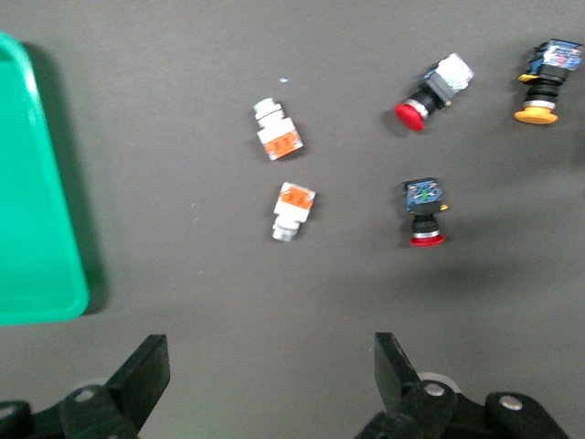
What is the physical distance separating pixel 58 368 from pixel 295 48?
524 millimetres

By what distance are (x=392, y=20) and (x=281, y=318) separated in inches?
14.65

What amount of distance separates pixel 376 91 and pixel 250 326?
32.8 centimetres

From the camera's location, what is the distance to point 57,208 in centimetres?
40.3

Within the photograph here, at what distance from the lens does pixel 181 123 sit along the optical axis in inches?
16.00

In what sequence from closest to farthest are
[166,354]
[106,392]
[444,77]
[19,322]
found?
1. [106,392]
2. [166,354]
3. [444,77]
4. [19,322]

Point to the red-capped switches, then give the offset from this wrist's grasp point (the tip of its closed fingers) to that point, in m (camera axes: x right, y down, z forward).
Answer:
[424, 211], offset (0.154, -0.075, 0.229)

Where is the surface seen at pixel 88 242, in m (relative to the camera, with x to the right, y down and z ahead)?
(-0.261, 0.024, 0.443)

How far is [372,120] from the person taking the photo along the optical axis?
40.0 centimetres

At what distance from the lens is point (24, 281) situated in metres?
0.456

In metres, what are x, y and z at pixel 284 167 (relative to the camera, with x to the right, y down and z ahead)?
(-0.012, -0.065, 0.416)

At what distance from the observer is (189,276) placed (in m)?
0.452

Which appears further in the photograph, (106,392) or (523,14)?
(523,14)

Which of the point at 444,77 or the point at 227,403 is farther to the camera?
the point at 227,403

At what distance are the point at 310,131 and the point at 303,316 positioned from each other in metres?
0.234

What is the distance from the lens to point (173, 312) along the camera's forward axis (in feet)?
1.523

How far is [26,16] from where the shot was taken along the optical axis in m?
0.383

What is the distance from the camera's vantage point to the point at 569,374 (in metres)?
0.470
